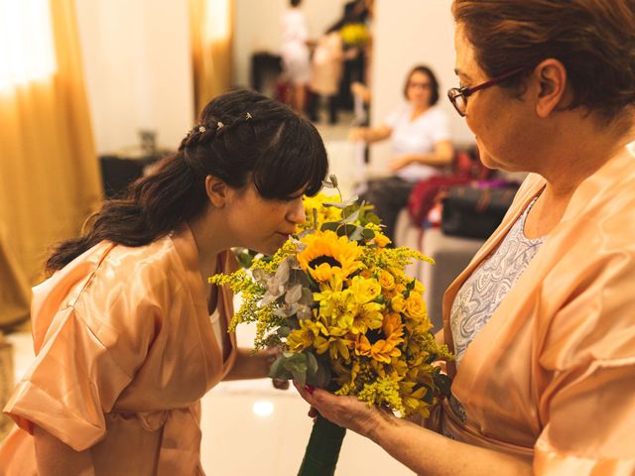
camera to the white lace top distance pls About 175 centimeters.
